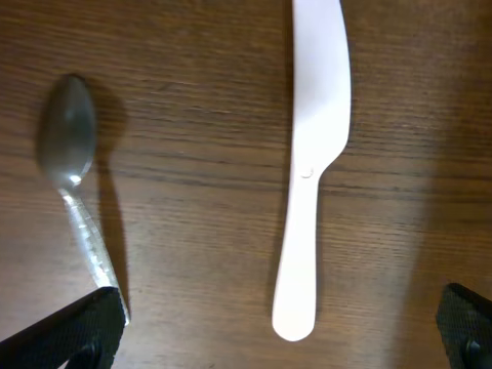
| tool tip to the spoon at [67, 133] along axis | 57 millimeters |
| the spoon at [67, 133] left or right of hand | Left |
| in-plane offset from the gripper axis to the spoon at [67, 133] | Left: 86 millimeters / up: 33 millimeters |
